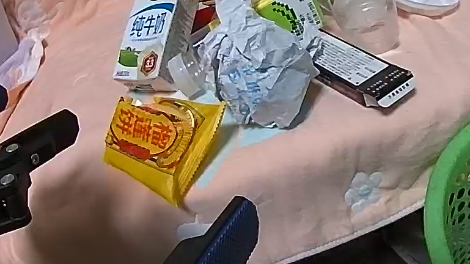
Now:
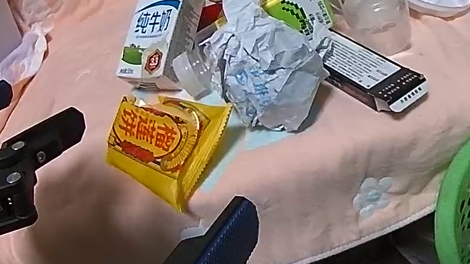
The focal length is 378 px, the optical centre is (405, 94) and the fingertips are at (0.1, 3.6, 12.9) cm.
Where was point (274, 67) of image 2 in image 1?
[265, 66]
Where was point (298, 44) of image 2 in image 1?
[288, 43]
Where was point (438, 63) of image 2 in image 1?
[426, 60]
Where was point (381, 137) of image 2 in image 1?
[370, 133]
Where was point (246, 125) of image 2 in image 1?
[239, 123]
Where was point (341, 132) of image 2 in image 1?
[331, 128]
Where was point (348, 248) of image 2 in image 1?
[340, 243]
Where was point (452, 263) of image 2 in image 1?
[442, 257]
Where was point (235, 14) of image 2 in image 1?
[227, 15]
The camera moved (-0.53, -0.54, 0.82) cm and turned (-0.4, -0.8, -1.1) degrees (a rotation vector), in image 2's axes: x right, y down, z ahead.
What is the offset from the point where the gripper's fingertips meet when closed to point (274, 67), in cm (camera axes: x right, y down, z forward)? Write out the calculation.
Same point in image 1: (265, 66)
Lens distortion: small
Corrected for the turn = (265, 66) rotated by (0.4, 0.8, 1.1) degrees = (271, 61)
Shift in y = 61 - 67 = -6 px, too small to triangulate
Estimated depth: about 24.9 cm
Right of the camera: about -9.1 cm
Down from the camera: about -1.8 cm
From the fingertips = (right, down, depth) - fingertips = (-9.1, -1.8, 24.9) - (0.1, 3.6, 12.9) = (-9.2, -5.4, 12.0) cm
Is that point where the fingertips would close? no
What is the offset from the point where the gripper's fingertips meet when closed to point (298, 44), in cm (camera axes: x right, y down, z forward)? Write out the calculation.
Same point in image 1: (288, 43)
Lens distortion: small
Corrected for the turn = (288, 43) rotated by (0.4, 0.8, 1.1) degrees = (295, 38)
Shift in y = 38 - 44 = -6 px, too small to triangulate
Estimated depth: about 26.6 cm
Right of the camera: about -7.8 cm
Down from the camera: about -3.6 cm
From the fingertips = (right, down, depth) - fingertips = (-7.8, -3.6, 26.6) - (0.1, 3.6, 12.9) = (-7.9, -7.2, 13.7) cm
Is that point where the fingertips would close? no
